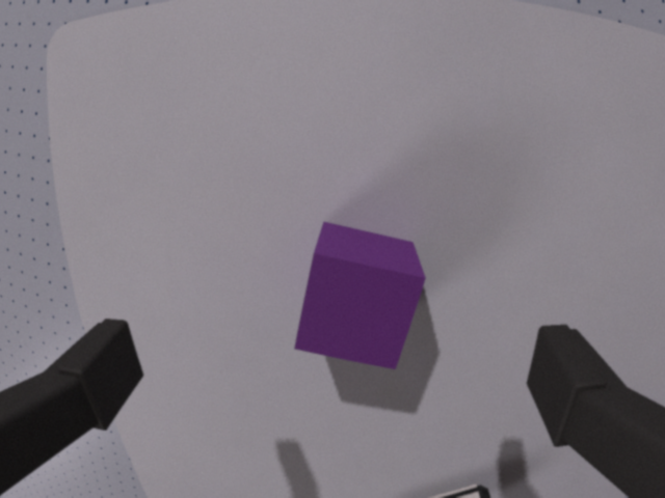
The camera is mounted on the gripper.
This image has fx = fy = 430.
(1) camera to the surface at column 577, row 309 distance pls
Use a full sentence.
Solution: The z-distance from the camera to the surface at column 577, row 309 is 5.8 inches.
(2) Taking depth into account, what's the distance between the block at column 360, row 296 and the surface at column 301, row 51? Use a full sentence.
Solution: Measured point to point, the block at column 360, row 296 and the surface at column 301, row 51 are 3.1 inches apart.
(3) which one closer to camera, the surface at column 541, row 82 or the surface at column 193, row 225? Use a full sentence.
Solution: Comparing the surface at column 541, row 82 and the surface at column 193, row 225, the smaller distance from the camera belongs to the surface at column 541, row 82.
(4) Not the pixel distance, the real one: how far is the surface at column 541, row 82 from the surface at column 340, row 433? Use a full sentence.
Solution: distance from the surface at column 541, row 82 to the surface at column 340, row 433 is roughly 6.3 inches
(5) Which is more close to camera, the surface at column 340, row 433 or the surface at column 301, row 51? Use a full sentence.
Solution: Of the surface at column 340, row 433 and the surface at column 301, row 51, the camera is closer to the surface at column 301, row 51.
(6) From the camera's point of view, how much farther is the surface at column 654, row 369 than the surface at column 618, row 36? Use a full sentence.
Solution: Relative to the surface at column 618, row 36, the surface at column 654, row 369 is further back by 1.7 inches.
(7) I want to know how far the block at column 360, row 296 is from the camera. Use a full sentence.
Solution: The camera depth at the block at column 360, row 296 is 4.6 inches.
